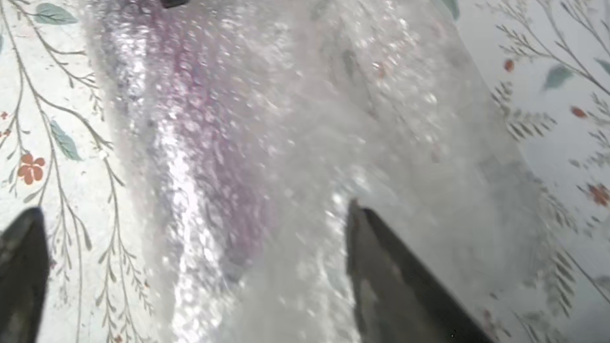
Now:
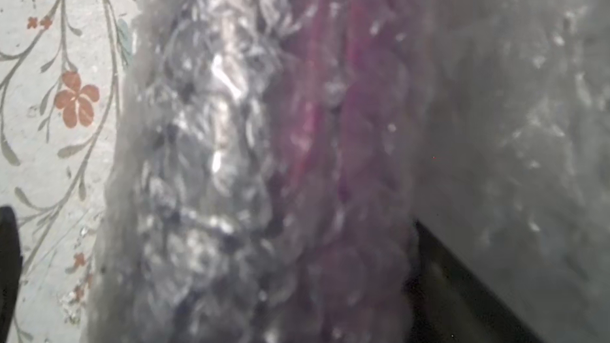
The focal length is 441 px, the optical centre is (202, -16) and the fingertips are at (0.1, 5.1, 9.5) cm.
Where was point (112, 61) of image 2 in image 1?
[50, 142]
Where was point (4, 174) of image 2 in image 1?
out of view
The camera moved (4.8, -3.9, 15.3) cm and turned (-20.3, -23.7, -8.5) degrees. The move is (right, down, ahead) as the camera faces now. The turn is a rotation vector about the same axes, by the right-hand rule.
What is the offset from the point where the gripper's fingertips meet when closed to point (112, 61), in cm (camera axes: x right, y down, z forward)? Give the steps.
Same point in image 1: (50, 142)
Lens distortion: small
Without the rotation = (50, 142) rotated by (20.3, 23.7, 8.5) degrees = (234, -34)
Parallax in x = 234 - 112 = 122 px
Pixels from centre = 234 - 202 = 32 px
Depth = (focal length * move right - pixels from centre * move ahead) / parallax = (441 * 4.8 - 32 * 15.3) / 122 = (2116.8 - 489.6) / 122 = 1627.2 / 122 = 13.3 cm
Right of the camera = (x - centre x) * depth / focal length = (112 - 202) * 13.3 / 441 = -2.7 cm
Down from the camera = (y - centre y) * depth / focal length = (61 - (-16)) * 13.3 / 441 = 2.3 cm
Offset = (right, down, depth) - fingertips = (-2.7, 2.3, 13.3) - (0.1, 5.1, 9.5) = (-2.8, -2.8, 3.8) cm
Between the fingers? no
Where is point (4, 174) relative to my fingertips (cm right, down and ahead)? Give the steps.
Same point in image 1: out of view, so can't triangulate
Estimated depth: about 13.7 cm
Right of the camera: about -6.1 cm
Down from the camera: about 5.5 cm
Offset = (right, down, depth) - fingertips = (-6.1, 5.5, 13.7) - (0.1, 5.1, 9.5) = (-6.2, 0.4, 4.2) cm
Between the fingers? no
